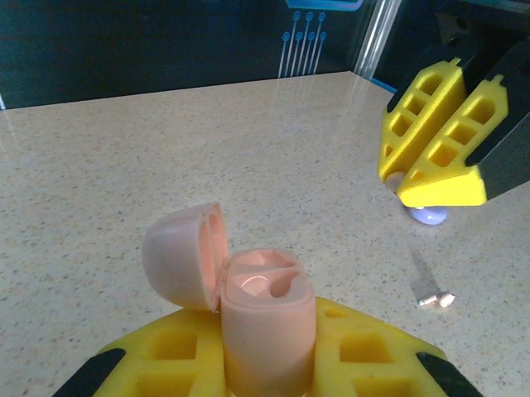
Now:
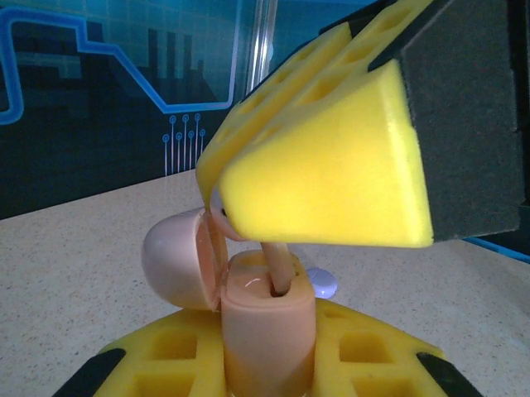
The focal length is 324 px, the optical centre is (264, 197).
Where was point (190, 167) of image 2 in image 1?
[304, 73]
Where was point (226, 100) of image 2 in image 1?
[355, 2]
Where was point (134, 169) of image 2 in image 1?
[251, 65]
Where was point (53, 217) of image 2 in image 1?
[178, 99]
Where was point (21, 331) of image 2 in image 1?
[157, 185]
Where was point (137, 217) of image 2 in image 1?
[250, 111]
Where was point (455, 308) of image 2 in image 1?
out of view
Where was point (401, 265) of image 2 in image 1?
[524, 213]
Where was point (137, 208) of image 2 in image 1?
[251, 103]
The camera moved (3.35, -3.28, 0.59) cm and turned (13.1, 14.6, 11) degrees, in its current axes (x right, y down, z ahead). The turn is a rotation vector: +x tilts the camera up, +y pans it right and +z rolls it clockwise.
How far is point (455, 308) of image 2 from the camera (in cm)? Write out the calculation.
Same point in image 1: out of view, so can't triangulate
Estimated depth ~ 43.5 cm
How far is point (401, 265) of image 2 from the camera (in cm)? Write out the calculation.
Same point in image 1: (524, 213)
Lens distortion: small
With the camera's turn undone = (524, 213) rotated by (-13.1, -14.6, -11) degrees = (418, 244)
Disparity in y = 244 - 265 = -21 px
Pixels from centre = 244 - 197 = 47 px
Depth = (focal length * move down - pixels from centre * move ahead) / disparity = (324 * (-3.28) - 47 * 0.59) / (-21) = (-1062.72 - 27.73) / (-21) = -1090.45 / (-21) = 51.9 cm
